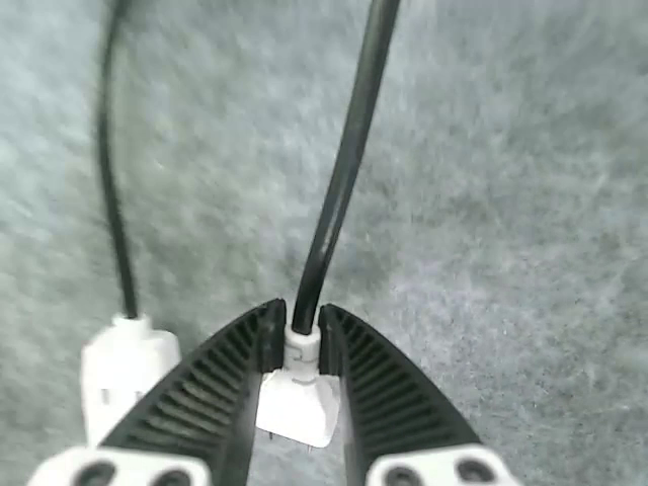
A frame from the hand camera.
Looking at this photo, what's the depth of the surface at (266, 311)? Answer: 12.7 centimeters
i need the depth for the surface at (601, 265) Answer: 18.2 centimeters
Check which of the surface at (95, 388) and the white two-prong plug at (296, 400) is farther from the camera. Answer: The surface at (95, 388)
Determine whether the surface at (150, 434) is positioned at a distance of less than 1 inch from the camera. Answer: No
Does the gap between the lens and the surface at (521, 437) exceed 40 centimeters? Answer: No
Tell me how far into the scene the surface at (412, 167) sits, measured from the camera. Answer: 17.8 centimeters
